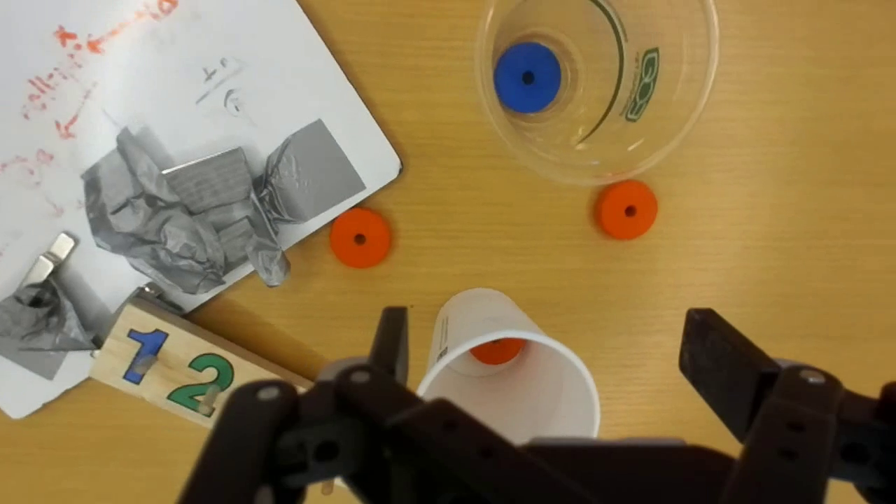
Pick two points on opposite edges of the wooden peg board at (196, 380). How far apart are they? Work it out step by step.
True size ≈ 5.3 cm
Edge pixels: (179, 416), (218, 337)
Apparent size = sqrt((218 - 179)^2 + (416 - 337)^2) = 88 px
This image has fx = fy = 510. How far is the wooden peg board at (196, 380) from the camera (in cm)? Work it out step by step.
Distance from the camera = focal length * true size / apparent size = 510 * 5.3 / 88 = 30.7 cm
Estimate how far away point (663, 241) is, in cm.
32.9
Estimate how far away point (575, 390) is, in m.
0.240
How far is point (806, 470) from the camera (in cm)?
8.1
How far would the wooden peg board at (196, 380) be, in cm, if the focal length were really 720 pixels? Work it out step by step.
Distance from the camera = focal length * true size / apparent size = 720 * 5.3 / 88 = 43.4 cm
